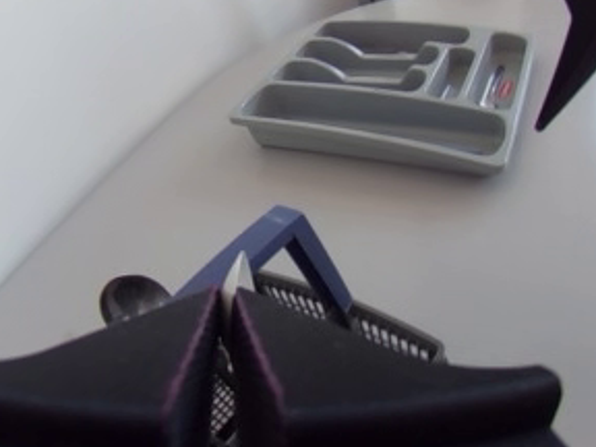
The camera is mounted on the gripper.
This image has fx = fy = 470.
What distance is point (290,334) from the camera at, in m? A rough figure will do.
0.07m, roughly.

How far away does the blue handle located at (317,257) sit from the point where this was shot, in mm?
Looks like 236mm.

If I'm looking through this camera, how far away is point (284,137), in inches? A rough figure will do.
That's 23in.

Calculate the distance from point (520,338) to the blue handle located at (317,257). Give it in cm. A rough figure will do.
approx 22cm

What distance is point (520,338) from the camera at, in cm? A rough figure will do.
Maybe 34cm.

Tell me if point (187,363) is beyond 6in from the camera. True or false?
false

